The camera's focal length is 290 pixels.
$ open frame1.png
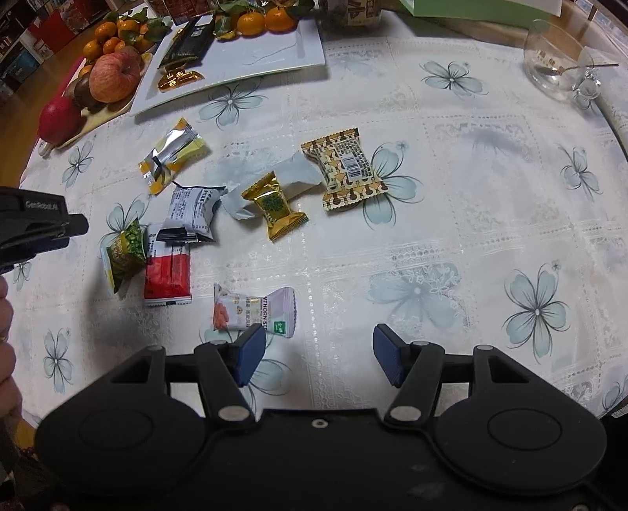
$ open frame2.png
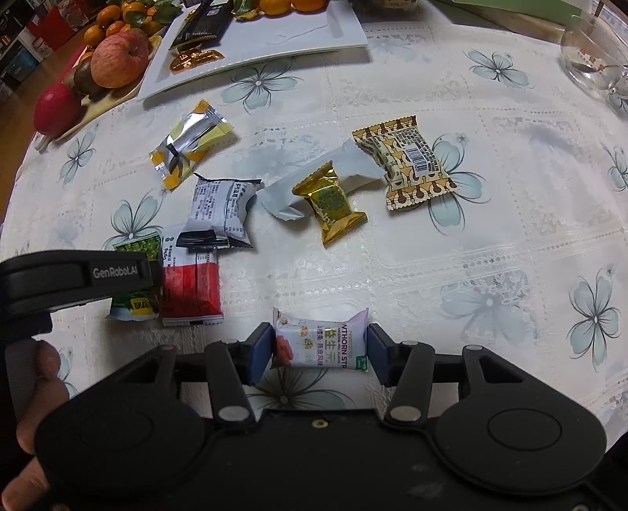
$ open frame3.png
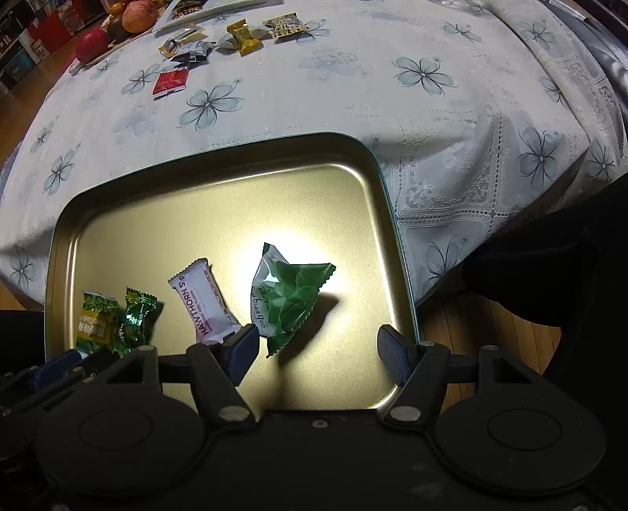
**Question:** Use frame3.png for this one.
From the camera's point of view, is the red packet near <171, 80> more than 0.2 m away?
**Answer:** yes

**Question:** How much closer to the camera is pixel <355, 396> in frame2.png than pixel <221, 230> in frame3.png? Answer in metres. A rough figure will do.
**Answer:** 0.06 m

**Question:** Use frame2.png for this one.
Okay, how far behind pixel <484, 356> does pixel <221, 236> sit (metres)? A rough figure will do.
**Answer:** 0.11 m

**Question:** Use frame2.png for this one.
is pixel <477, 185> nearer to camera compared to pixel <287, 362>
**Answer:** no

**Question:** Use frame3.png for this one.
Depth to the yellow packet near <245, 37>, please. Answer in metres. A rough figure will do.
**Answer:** 0.29 m

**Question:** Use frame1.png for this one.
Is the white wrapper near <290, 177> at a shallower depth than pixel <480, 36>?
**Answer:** yes

